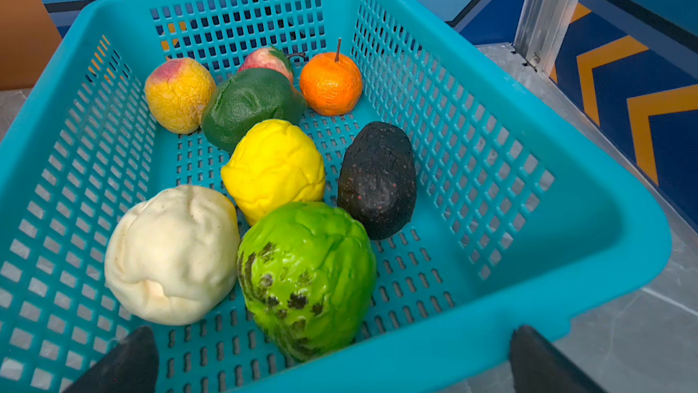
[request] So is the dark green fruit @ (x=378, y=163) left of the fingers, or right of them?
[reply] I'm going with right.
[request] So if I just push forward from here, do I pass within 0.02 m of the yellow fruit @ (x=273, y=172)? Reply YES or NO.
[reply] NO.
[request] What is the Euclidean distance from the gripper fingertips to the orange fruit @ (x=329, y=78)?
[reply] The fingertips are 0.234 m from the orange fruit @ (x=329, y=78).
[request] distance gripper fingertips→the teal basket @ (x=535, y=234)?
[reply] The gap is 0.122 m.
[request] how far ahead along the gripper direction is the dark green fruit @ (x=378, y=163)
[reply] I'd say 0.120 m.
[request] Would the yellow fruit @ (x=273, y=172) remain out ahead of the end effector after it moves 0.2 m forward? Reply YES or NO.
[reply] NO.
